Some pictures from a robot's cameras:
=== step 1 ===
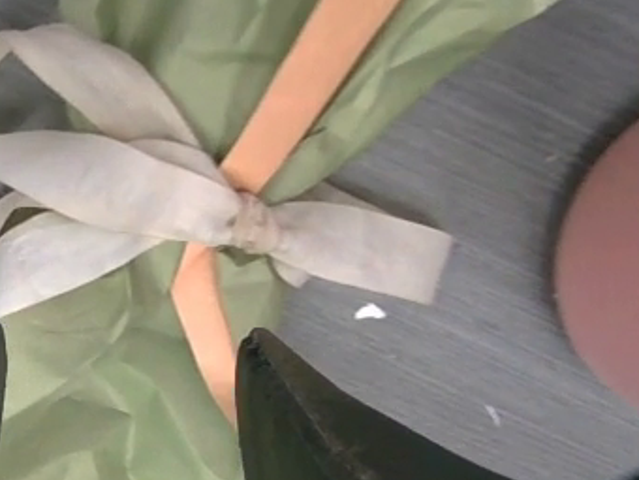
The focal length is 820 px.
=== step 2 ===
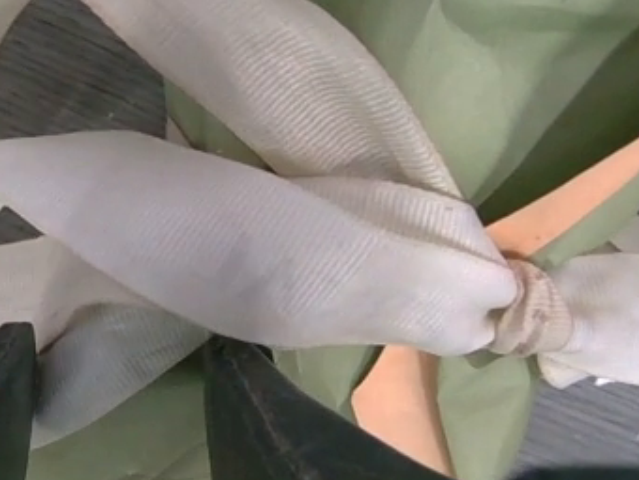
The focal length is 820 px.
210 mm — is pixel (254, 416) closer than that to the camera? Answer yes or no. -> yes
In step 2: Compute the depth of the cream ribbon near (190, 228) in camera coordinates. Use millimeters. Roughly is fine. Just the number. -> 119
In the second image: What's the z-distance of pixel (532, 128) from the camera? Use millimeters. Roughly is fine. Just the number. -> 126
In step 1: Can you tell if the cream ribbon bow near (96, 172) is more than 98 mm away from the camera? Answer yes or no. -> yes
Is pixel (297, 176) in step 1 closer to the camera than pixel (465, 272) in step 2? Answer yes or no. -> no
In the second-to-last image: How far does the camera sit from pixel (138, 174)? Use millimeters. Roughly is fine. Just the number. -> 220
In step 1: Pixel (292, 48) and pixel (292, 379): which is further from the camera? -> pixel (292, 48)
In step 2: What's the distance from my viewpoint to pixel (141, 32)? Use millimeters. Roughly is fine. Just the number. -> 116
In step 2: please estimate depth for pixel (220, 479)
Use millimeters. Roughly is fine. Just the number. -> 123
